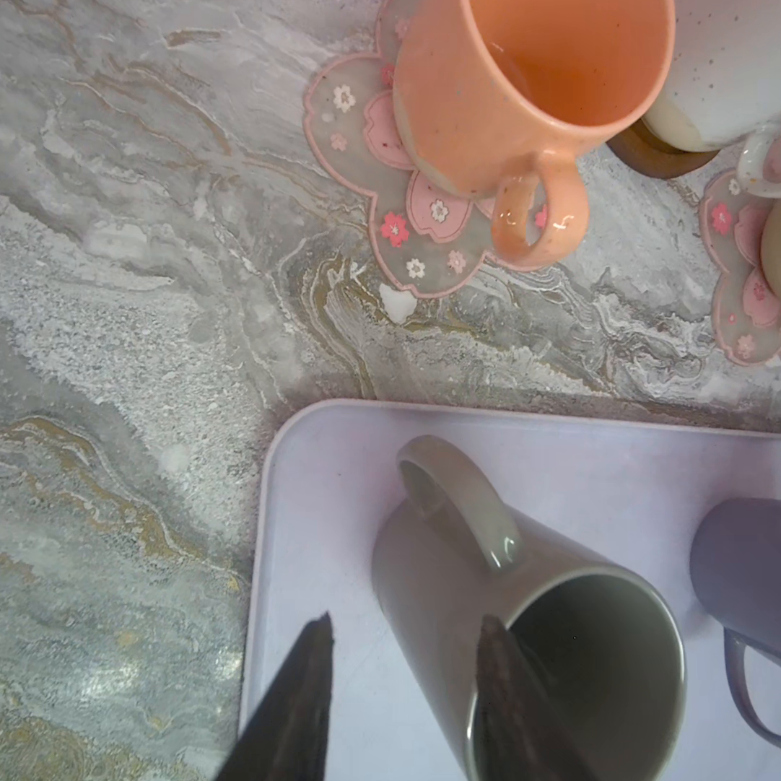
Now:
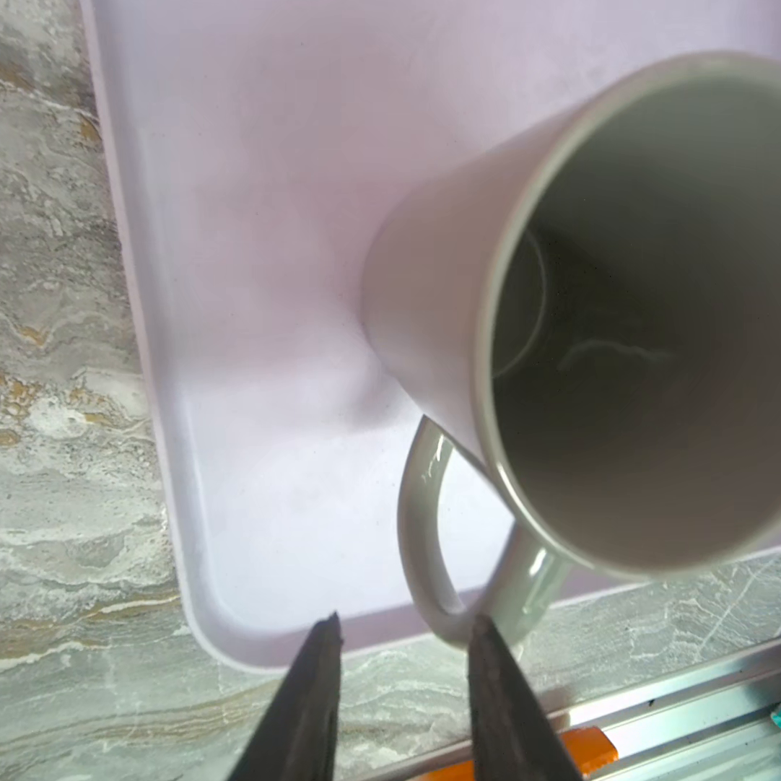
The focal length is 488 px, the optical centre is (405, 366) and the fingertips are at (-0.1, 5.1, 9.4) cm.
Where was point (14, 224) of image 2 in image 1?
[168, 644]
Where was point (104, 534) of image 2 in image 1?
out of view
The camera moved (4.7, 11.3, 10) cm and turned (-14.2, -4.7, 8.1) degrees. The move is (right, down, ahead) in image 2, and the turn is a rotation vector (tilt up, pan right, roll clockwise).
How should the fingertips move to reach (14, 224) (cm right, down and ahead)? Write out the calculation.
In image 1: (168, 644)
Lens distortion: small, but non-square pixels can throw off triangulation
Depth by eye ≈ 15.1 cm
Right of the camera ≈ -12.1 cm
Down from the camera ≈ -4.1 cm
From the fingertips = (right, down, depth) − fingertips = (-12.1, -4.1, 15.1) − (-0.1, 5.1, 9.4) = (-12.0, -9.2, 5.7) cm
Is that point where the fingertips would close? no
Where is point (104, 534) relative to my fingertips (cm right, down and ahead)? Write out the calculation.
In image 1: out of view, so can't triangulate
Depth by eye ≈ 17.5 cm
Right of the camera ≈ -10.8 cm
Down from the camera ≈ 5.7 cm
From the fingertips = (right, down, depth) − fingertips = (-10.8, 5.7, 17.5) − (-0.1, 5.1, 9.4) = (-10.7, 0.6, 8.1) cm
Is that point where the fingertips would close? no
